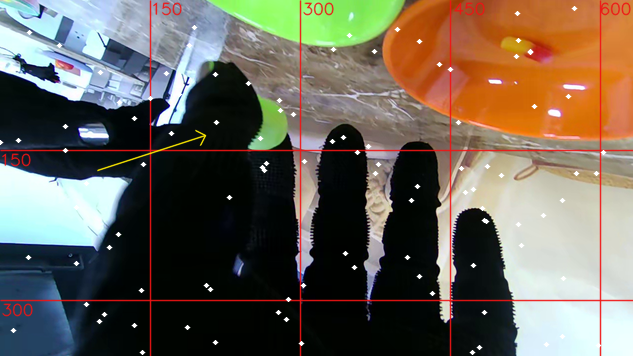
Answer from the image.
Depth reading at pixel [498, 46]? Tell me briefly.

The depth at pixel [498, 46] is 6.6 inches.

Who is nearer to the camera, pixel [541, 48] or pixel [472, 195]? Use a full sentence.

Comparing how far pixel [541, 48] and pixel [472, 195] are from the camera, the nearer is pixel [541, 48].

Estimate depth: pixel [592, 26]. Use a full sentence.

Seen from the camera, pixel [592, 26] lies at a depth of 5.3 inches.

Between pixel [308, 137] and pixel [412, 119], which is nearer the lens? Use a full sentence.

Between pixel [308, 137] and pixel [412, 119], the nearer to the camera turns out to be pixel [412, 119].

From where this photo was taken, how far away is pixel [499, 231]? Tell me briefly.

The camera sees pixel [499, 231] at a depth of 14.5 inches.

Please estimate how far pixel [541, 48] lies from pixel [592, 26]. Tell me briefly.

Straight-line distance, pixel [541, 48] to pixel [592, 26]: 1.0 inches.

